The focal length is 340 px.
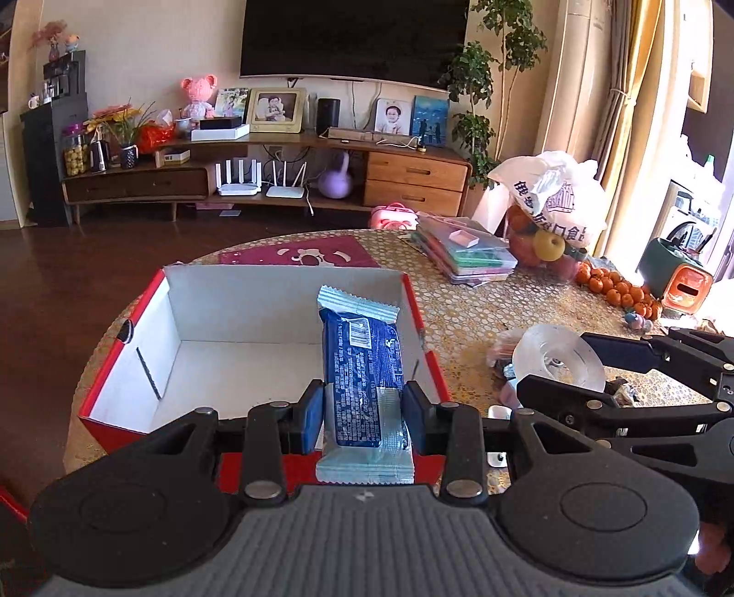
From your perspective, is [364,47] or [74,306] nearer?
[74,306]

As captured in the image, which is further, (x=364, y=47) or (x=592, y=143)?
(x=364, y=47)

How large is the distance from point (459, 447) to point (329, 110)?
190.9cm

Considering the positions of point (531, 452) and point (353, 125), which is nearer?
point (531, 452)

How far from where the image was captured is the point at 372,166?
159.1 centimetres

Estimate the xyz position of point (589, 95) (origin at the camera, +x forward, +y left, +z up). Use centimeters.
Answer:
(120.0, -113.1, 105.3)

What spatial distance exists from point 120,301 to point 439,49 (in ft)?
6.540

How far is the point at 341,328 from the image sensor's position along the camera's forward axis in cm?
16.8

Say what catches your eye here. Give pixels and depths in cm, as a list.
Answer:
- red box (114, 348): 23.6 cm
- table (458, 312): 51.8 cm
- blue snack packet (362, 367): 15.8 cm

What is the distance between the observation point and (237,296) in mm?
372

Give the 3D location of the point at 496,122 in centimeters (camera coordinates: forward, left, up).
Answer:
(157.0, -71.6, 98.7)

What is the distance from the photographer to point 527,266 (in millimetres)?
665

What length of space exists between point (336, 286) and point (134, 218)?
207.2 cm

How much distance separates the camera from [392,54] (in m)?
1.475

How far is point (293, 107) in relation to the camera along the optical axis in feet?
5.510

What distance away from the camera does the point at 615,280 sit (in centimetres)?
66.2

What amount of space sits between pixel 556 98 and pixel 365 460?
6.296 feet

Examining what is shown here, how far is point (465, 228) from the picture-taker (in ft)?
2.045
